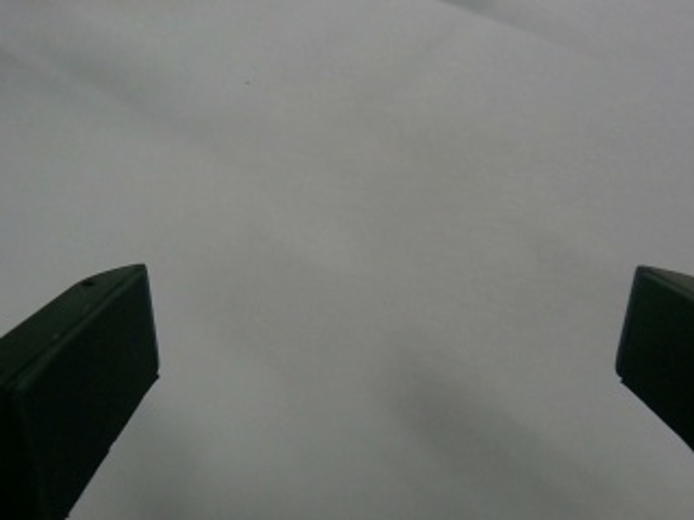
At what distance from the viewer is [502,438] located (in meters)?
0.148

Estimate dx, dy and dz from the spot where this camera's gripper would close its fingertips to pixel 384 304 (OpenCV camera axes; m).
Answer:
(0.006, 0.007, 0.055)

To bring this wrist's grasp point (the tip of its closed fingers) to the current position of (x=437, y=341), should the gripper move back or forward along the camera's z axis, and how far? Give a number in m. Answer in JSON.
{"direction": "forward", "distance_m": 0.049}

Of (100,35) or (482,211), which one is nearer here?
(482,211)

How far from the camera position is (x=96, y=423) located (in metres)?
0.071

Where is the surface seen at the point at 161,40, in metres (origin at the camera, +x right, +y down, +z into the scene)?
(-0.094, -0.112, 0.237)

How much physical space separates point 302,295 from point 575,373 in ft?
0.314

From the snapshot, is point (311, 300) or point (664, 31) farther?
point (664, 31)

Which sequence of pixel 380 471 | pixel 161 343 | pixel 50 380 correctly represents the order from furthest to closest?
pixel 161 343
pixel 380 471
pixel 50 380

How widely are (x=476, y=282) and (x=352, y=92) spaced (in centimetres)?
10.2

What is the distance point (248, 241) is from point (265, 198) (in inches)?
0.80

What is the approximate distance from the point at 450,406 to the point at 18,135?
0.741 feet

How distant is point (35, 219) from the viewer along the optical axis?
19.6cm

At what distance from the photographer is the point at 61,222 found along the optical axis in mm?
194

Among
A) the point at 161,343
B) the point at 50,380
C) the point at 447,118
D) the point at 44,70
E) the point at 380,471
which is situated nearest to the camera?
the point at 50,380

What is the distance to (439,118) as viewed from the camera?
0.656 feet

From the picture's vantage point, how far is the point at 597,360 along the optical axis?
0.156 m

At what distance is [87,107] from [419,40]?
0.526 ft

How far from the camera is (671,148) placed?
18.6 centimetres

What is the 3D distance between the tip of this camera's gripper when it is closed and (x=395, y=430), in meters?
0.060

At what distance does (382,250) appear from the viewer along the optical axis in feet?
0.579

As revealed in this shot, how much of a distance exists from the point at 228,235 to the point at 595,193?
142 millimetres

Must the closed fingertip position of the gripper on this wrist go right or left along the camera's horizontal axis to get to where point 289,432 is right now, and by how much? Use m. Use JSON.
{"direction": "left", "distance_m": 0.026}

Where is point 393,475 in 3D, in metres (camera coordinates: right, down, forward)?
(0.014, 0.067, 0.145)

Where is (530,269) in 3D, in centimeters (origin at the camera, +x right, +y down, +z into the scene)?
(6.6, 0.3, 17.0)

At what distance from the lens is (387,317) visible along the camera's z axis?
16.6cm

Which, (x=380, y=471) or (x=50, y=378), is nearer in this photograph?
(x=50, y=378)
